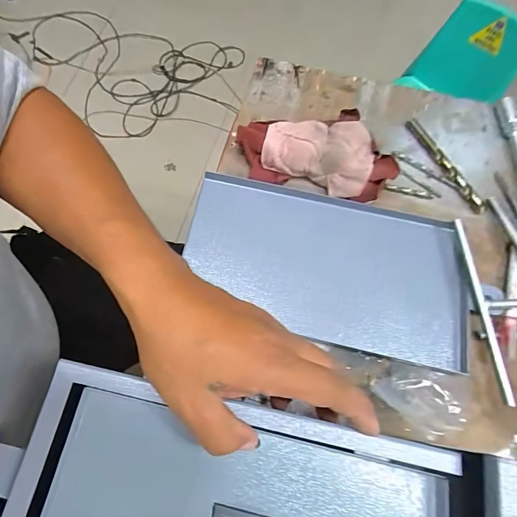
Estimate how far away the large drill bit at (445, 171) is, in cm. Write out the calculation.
Endpoints: (408, 120), (482, 211)
Physical span ≈ 13.6 cm
Span in the image = √((482 - 408)² + (211 - 120)²) = 117 px
Focal length ≈ 360 px
Depth = focal length × physical span / span in the image = 360 × 13.6 / 117 = 41.8 cm
